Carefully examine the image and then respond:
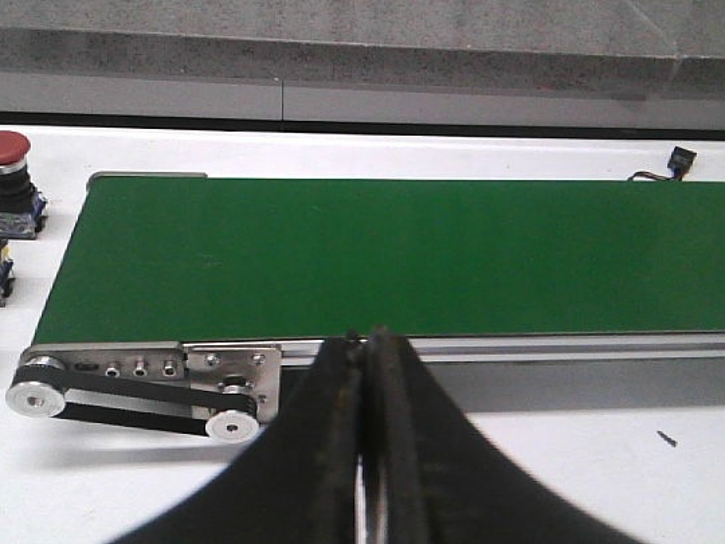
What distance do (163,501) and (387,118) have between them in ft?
1.387

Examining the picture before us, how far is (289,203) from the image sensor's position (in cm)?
45.1

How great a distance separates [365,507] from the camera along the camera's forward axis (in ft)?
0.381

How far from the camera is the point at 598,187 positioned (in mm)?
496

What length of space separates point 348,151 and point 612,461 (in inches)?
14.19

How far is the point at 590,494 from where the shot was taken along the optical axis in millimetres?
393

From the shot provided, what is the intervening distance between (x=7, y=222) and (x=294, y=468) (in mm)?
492

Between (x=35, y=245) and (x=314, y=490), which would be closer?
(x=314, y=490)

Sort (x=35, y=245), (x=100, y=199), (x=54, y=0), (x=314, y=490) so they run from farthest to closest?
(x=54, y=0) → (x=35, y=245) → (x=100, y=199) → (x=314, y=490)

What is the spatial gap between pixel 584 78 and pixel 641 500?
399 mm

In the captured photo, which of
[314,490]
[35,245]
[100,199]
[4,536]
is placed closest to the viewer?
[314,490]

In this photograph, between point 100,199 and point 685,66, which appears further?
point 685,66

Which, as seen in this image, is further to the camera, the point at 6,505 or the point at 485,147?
the point at 485,147

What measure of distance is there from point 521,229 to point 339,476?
1.310 ft

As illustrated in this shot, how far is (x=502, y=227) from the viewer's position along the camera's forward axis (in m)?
0.450

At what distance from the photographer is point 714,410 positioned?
44.6 cm

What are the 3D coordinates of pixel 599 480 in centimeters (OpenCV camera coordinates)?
(14.0, 12.2, 40.1)

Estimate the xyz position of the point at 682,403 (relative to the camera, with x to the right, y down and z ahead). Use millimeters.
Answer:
(212, 87, 448)

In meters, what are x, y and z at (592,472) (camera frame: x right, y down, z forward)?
(0.137, 0.118, 0.405)

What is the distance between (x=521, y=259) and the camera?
0.427m

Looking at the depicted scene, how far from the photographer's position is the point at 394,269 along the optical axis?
412 mm

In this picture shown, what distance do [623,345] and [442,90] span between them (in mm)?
336

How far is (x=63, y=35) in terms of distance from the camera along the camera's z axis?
0.558 meters
